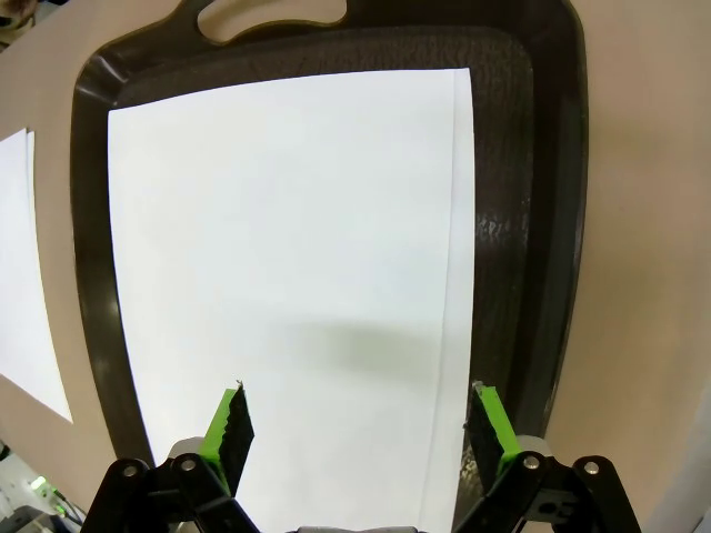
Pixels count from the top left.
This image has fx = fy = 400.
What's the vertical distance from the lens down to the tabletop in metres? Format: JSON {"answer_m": 0.179}
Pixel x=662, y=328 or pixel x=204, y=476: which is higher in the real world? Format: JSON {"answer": "pixel x=204, y=476"}
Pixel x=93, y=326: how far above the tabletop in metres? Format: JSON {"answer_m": 0.023}
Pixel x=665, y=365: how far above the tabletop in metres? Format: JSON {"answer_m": 0.000}
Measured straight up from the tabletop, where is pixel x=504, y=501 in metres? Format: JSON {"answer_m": 0.111}
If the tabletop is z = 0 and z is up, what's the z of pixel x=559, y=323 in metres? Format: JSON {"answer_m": 0.016}
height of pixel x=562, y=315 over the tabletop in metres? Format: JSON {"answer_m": 0.017}
